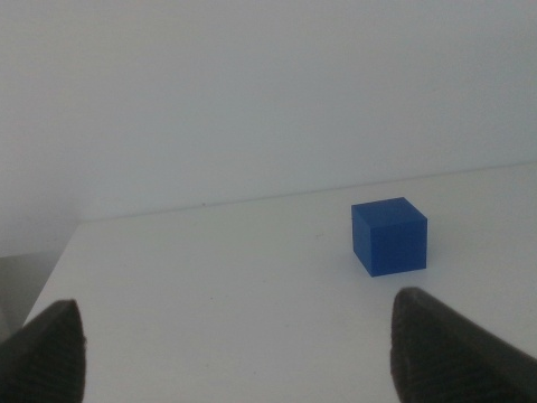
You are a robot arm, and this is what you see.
- Am I right that the blue cube is wider than 0.2 m? Answer yes or no.
- No
- Depth estimate for the blue cube, please.
- From the viewpoint of this photo, the blue cube is 0.42 m away.
